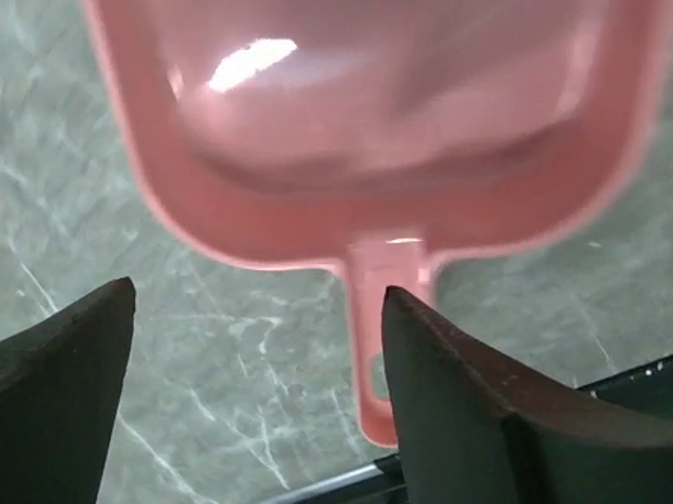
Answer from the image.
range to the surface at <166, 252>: 9 in
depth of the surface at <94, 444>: 5 in
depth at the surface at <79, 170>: 8 in
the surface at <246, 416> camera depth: 12 in
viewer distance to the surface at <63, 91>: 7 in
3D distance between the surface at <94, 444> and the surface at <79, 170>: 4 in
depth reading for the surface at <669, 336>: 10 in
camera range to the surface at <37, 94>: 7 in
